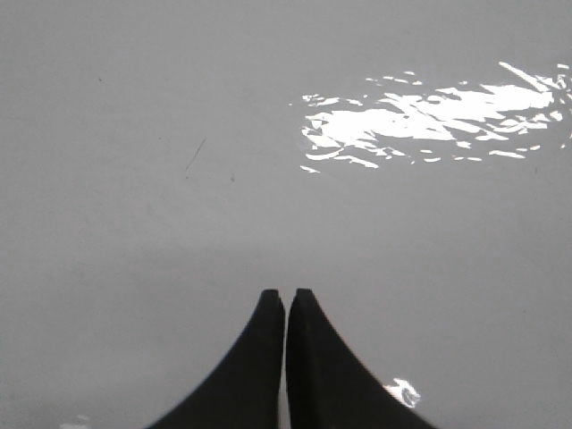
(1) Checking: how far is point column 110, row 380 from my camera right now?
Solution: 7.1in
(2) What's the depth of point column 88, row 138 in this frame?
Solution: 8.1in
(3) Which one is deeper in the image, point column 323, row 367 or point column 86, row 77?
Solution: point column 86, row 77
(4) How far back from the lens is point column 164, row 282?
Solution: 7.5in
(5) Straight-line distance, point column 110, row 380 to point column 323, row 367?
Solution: 5.4in
